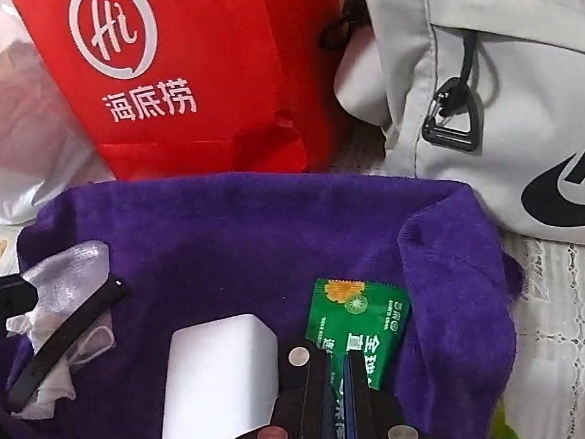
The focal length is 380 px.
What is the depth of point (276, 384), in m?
0.167
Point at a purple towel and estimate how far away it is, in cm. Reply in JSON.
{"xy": [236, 228], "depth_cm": 24.9}
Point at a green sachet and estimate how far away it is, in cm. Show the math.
Location: (359, 320)
Edge pixels: (305, 332), (399, 344)
Size in pixels = √((399 − 305)² + (344 − 332)²) = 95 px
Actual size ≈ 5.0 cm
Distance from the camera = focal length × actual size ÷ size in pixels = 380 × 5.0 ÷ 95 = 20.0 cm
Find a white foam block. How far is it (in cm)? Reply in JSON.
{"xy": [221, 387], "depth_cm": 15.3}
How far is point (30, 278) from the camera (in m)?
0.229
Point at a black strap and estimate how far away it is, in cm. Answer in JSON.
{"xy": [64, 344], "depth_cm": 20.7}
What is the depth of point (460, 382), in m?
0.144
